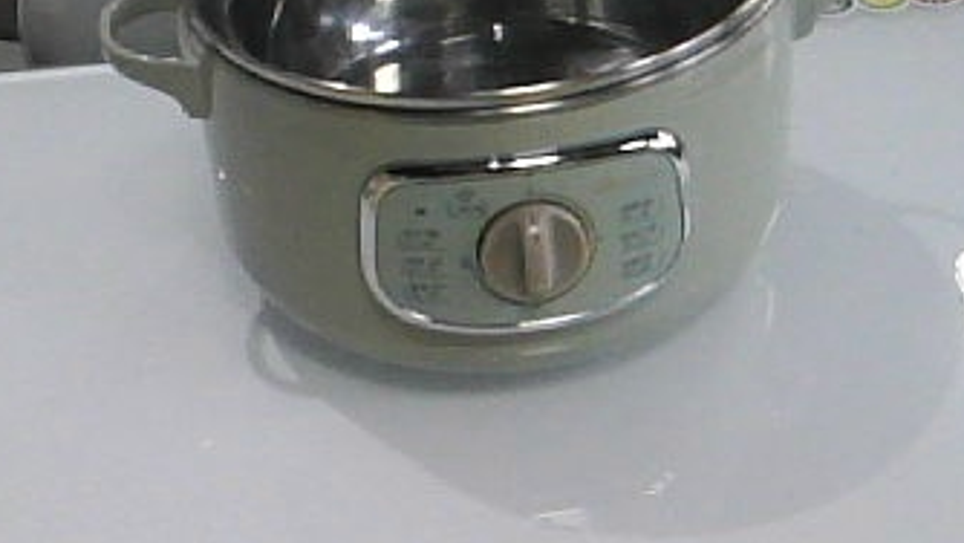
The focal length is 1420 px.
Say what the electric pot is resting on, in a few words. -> a glossy white surface
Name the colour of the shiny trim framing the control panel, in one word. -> Silver
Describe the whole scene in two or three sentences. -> A greenish-grey electric cooking pot with a shiny metal interior sits on a glossy, pale surface. Its front has a control panel with a round knob in the middle and blurry markings on either side. A loop handle sticks out on the left, and the pot is reflected in the surface below.
please estimate depth for the dial at (x=523, y=252)
I need it in cm. -> Close to 50.6 cm.
Jaw opening for the dial at (x=523, y=252), in cm? -> Somewhere near 4.1 cm.
